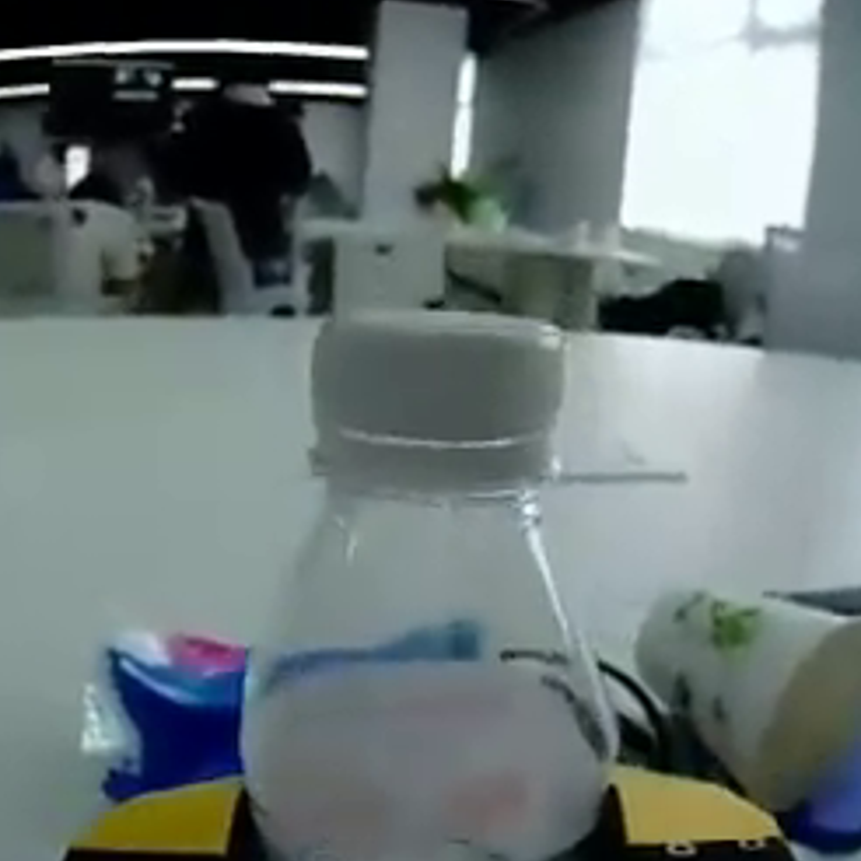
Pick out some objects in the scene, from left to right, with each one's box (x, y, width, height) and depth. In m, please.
blue plastic packet: [88, 620, 395, 182]; 0.230 m
white office chair: [192, 200, 109, 118]; 2.073 m
green potted plant: [413, 164, 91, 64]; 3.485 m

